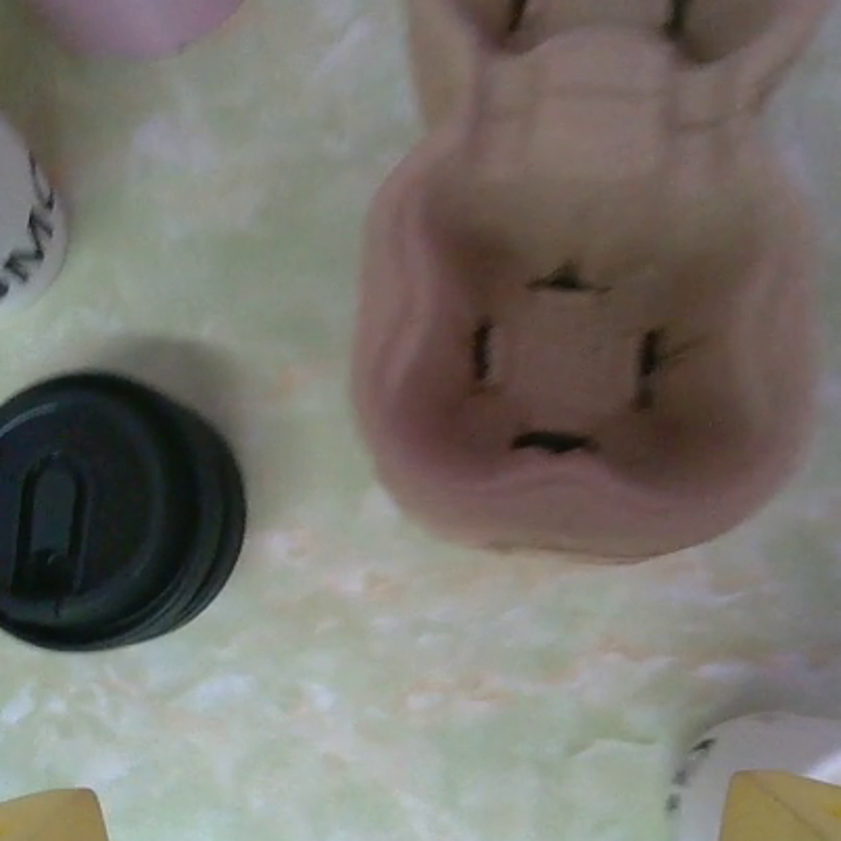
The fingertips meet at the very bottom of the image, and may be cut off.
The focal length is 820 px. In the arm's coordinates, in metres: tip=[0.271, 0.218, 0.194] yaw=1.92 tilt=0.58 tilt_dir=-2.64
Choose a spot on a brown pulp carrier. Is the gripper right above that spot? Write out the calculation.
Brown pulp carrier: at (581, 376)
Spot straight below the gripper: (467, 686)
Error right in the picture: about 0.037 m
Error up in the picture: about 0.089 m
Picture right, in the arm's axes = (cos(yaw), sin(yaw)) = (cos(1.92), sin(1.92)) = (-0.342, 0.940)
Picture up, in the arm's axes = (-sin(yaw), cos(yaw)) = (-0.940, -0.342)
Move = error right * picture right + error up * picture up = 0.037 * (-0.342, 0.940) + 0.089 * (-0.940, -0.342) = (-0.096, 0.004) m
Target = tip + move = (0.271, 0.218) + (-0.096, 0.004) = (0.175, 0.222) m
Length of the move = sqrt((-0.096)^2 + 0.004^2) = 0.096 m
Lined up (within 0.02 m)? 0.096 >= 0.02, so no
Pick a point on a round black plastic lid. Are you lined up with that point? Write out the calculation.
Round black plastic lid: at (97, 510)
Spot straight below the gripper: (467, 686)
Error right in the picture: about -0.108 m
Error up in the picture: about 0.058 m
Picture right, in the arm's axes = (cos(yaw), sin(yaw)) = (cos(1.92), sin(1.92)) = (-0.342, 0.940)
Picture up, in the arm's axes = (-sin(yaw), cos(yaw)) = (-0.940, -0.342)
Move = error right * picture right + error up * picture up = -0.108 * (-0.342, 0.940) + 0.058 * (-0.940, -0.342) = (-0.018, -0.121) m
Target = tip + move = (0.271, 0.218) + (-0.018, -0.121) = (0.253, 0.097) m
Length of the move = sqrt((-0.018)^2 + (-0.121)^2) = 0.122 m
Lined up (within 0.02 m)? 0.122 >= 0.02, so no
